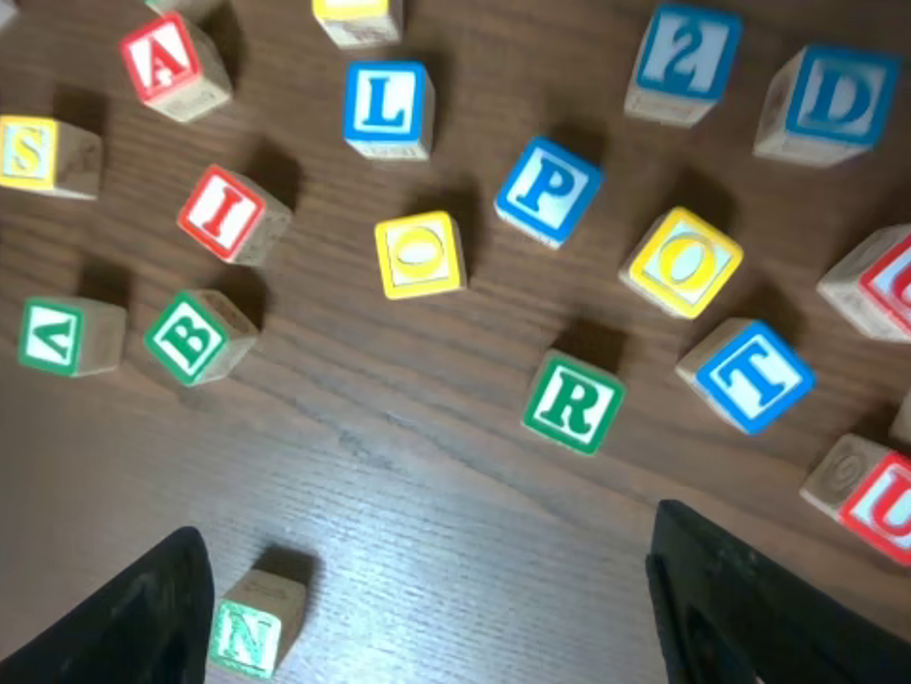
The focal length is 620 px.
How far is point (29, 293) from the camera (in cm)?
30.4
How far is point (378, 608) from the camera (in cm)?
28.2
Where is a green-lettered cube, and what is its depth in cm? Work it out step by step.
Location: (576, 399)
Edge pixels: (531, 384), (612, 421)
Size in pixels = sqrt((612 - 531)**2 + (421 - 384)**2) = 89 px
True size ~ 3.3 cm
Depth = focal length * true size / size in pixels = 620 * 3.3 / 89 = 23.0 cm
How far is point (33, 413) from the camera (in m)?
0.308
